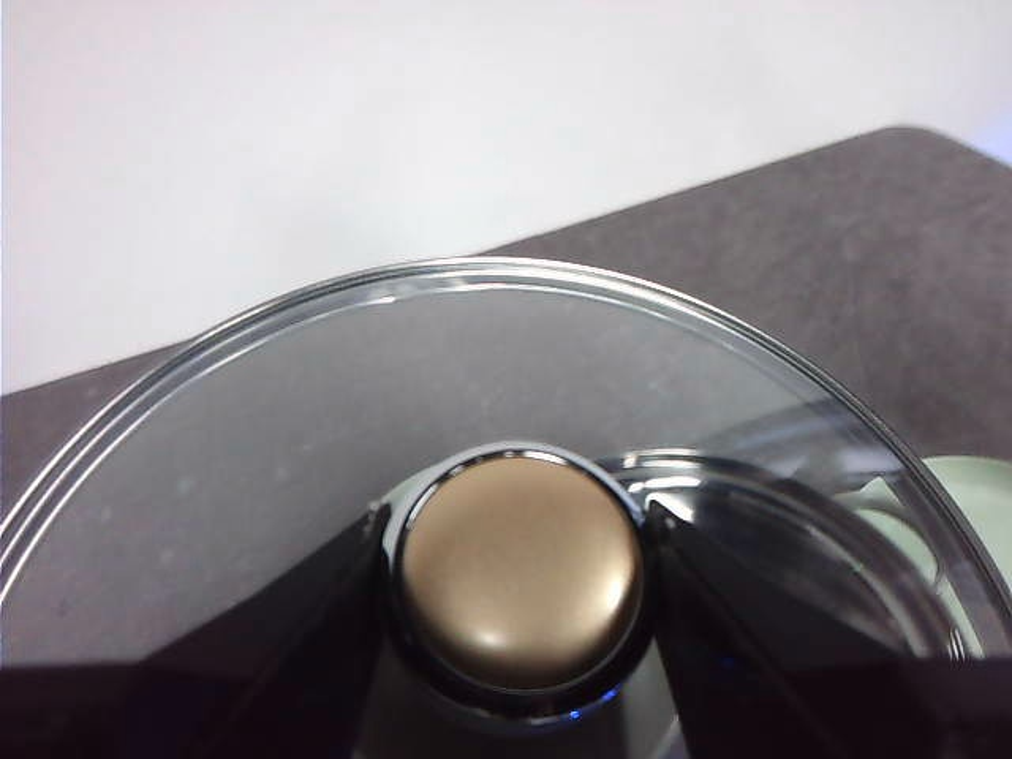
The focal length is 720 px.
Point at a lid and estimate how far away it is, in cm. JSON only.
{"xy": [286, 434], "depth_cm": 18.7}
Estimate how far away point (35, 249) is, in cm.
61.6
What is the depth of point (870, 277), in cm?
72.9
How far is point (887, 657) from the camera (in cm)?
7.6
